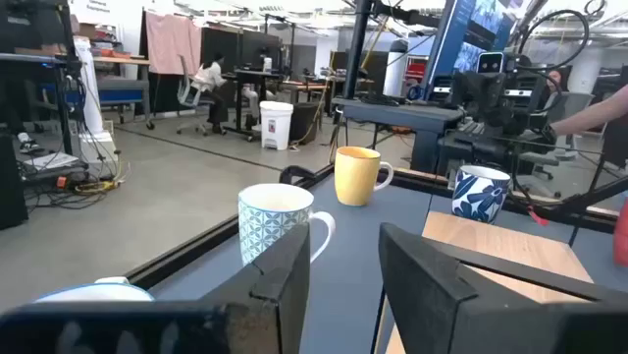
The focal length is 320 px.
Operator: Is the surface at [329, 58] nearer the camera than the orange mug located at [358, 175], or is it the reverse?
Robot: The nearer one is the orange mug located at [358, 175].
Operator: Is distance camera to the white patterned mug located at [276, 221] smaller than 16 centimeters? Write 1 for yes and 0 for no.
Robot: 0
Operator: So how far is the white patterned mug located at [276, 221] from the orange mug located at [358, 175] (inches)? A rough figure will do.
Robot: ~12 inches
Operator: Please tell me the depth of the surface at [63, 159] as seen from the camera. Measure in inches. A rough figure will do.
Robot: The surface at [63, 159] sits about 95 inches away.
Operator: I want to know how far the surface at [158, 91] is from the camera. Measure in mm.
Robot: About 3853 millimeters from the camera.
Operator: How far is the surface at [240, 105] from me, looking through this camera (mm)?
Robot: Maybe 3929 millimeters.
